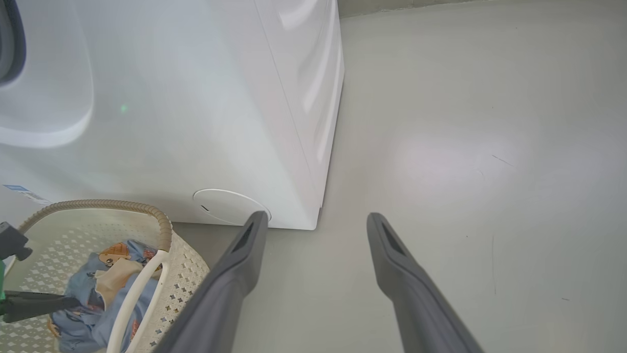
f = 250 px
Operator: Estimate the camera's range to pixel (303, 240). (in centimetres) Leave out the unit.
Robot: 37.4
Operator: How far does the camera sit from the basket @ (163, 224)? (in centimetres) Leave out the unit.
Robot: 27.2
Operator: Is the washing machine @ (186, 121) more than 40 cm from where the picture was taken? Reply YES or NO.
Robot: NO
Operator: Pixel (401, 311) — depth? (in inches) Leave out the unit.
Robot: 3.0
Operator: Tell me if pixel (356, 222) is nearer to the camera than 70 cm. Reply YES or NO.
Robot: YES
